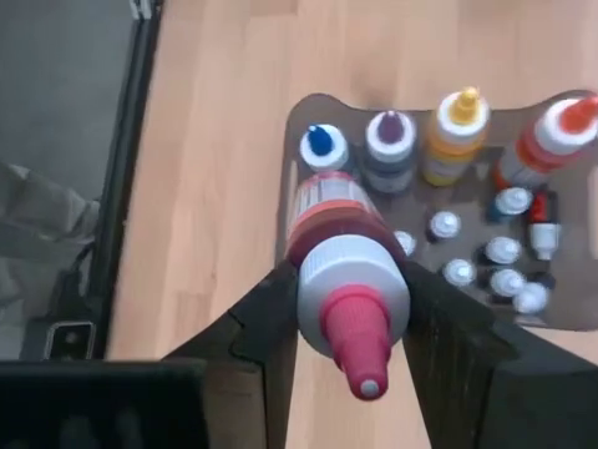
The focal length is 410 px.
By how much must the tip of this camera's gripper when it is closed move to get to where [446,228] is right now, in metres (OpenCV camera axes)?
(0.086, -0.015, 0.159)

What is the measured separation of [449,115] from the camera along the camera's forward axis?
225mm

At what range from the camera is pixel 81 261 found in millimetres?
363

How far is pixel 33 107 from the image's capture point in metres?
1.54

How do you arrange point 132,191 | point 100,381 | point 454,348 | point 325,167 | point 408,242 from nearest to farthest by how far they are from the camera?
point 100,381 → point 454,348 → point 325,167 → point 408,242 → point 132,191

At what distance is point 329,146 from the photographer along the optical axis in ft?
0.76

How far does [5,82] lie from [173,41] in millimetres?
1634

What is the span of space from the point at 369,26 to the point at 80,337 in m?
0.36

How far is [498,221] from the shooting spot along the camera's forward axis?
301 millimetres

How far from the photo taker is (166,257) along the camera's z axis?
1.185 ft

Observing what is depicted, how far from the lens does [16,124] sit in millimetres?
1548

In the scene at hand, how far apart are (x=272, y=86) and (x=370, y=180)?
14.7 cm

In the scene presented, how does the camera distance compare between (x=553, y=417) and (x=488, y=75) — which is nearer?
(x=553, y=417)

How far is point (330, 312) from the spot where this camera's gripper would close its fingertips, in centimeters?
2.2

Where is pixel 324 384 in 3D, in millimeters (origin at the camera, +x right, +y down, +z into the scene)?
(20, 125, 314)

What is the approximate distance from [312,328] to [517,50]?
0.33 m

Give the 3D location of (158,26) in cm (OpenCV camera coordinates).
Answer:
(-14.3, -20.2, 41.0)

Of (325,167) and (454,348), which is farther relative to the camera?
(325,167)

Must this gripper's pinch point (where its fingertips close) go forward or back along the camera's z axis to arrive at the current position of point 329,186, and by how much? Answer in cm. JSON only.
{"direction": "forward", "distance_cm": 2.4}

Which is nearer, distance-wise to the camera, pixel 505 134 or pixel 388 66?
pixel 505 134

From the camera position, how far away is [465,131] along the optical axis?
0.734ft

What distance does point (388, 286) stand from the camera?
0.09m

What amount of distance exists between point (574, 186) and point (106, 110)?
1522 millimetres

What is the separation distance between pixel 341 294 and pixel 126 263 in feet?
1.07

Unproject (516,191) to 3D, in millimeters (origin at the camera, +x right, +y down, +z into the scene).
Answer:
(144, -22, 262)

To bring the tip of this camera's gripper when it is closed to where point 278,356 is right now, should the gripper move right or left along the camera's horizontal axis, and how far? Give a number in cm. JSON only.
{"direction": "left", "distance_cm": 1.7}

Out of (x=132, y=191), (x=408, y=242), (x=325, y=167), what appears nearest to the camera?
(x=325, y=167)
